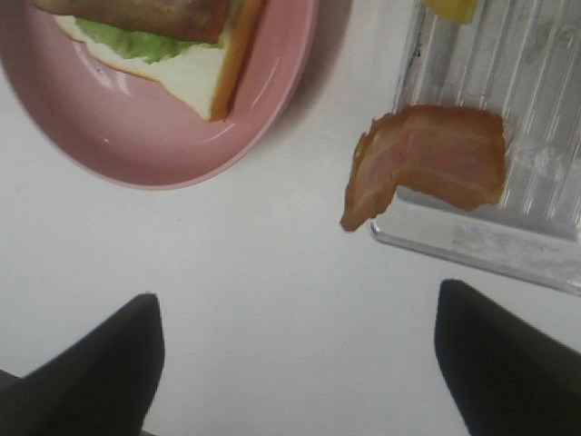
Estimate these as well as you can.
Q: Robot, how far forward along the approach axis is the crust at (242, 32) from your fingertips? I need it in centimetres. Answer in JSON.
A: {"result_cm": 15.4}
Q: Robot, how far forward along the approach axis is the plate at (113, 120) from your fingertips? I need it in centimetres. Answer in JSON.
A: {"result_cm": 19.3}
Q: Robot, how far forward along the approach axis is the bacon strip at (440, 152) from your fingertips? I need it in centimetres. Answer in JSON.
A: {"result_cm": 12.1}
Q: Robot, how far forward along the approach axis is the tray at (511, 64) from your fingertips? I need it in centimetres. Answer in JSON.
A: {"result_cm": 12.5}
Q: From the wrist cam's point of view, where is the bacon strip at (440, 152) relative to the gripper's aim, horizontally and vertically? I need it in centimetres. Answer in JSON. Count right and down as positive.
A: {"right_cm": 7.8, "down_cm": -1.3}
